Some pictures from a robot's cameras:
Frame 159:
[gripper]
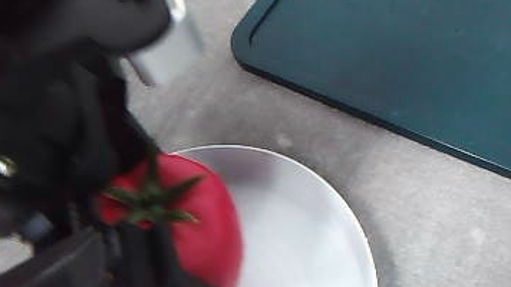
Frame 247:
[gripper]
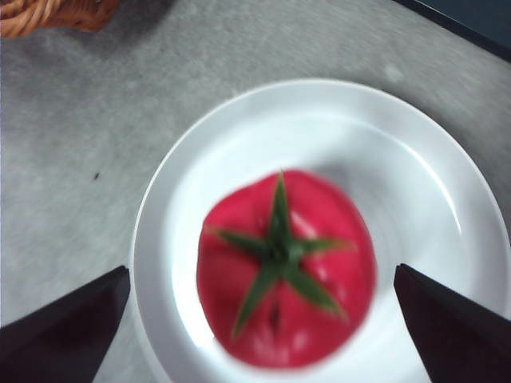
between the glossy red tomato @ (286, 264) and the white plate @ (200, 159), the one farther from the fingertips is the white plate.
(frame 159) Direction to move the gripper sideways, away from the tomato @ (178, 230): right.
